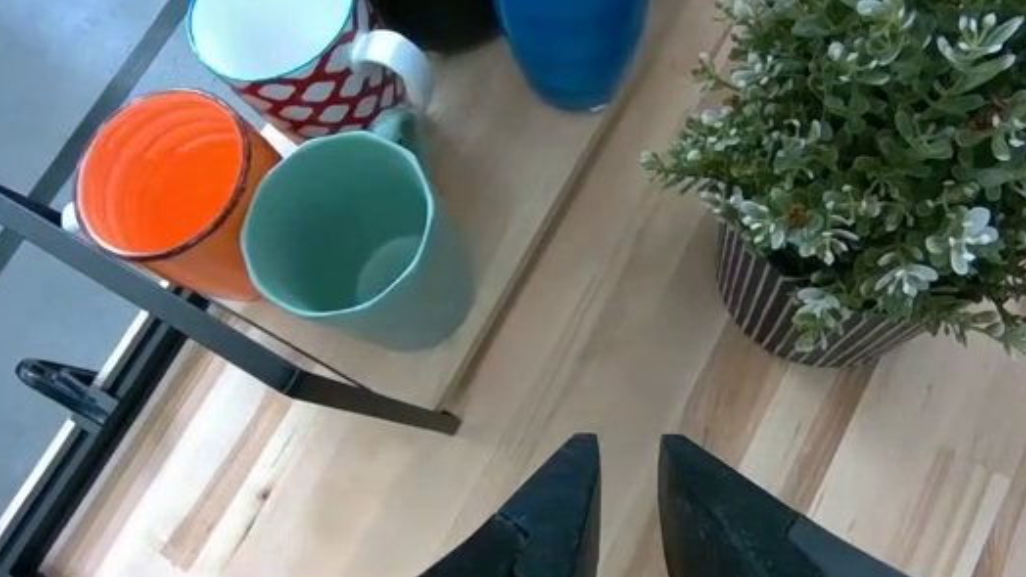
<question>In the camera view, which way is the red-patterned white mug seen at (292, 44) from the potted plant seen at (909, 173): left or right?
Options: right | left</question>
<answer>left</answer>
<question>As the image shows it, is the teal mug seen at (349, 243) left or right of the potted plant seen at (909, 173)?
Options: left | right</question>
<answer>left</answer>
<question>Hey, quick question: would the teal mug seen at (349, 243) be too wide for the gripper if the fingers open to 2 inches?
Options: Yes | No</question>
<answer>Yes</answer>
<question>Compared with the teal mug seen at (349, 243), which side is the orange mug seen at (165, 182) on in the image, left or right?
Options: right | left</question>
<answer>left</answer>
<question>As the frame is displayed, does the red-patterned white mug seen at (292, 44) sit down or up from the potted plant seen at (909, 173)?
Options: down | up</question>
<answer>up</answer>
<question>To reach the teal mug seen at (349, 243), which vertical direction in the picture must the red-patterned white mug seen at (292, 44) travel?
Options: down | up</question>
<answer>down</answer>
